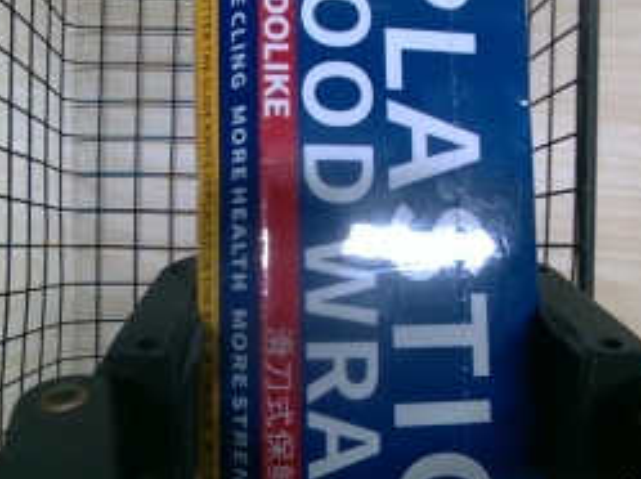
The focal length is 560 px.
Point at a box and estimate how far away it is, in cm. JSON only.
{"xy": [369, 284], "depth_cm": 8.2}
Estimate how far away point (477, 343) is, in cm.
8.3
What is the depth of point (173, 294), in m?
0.087
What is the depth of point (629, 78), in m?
0.212
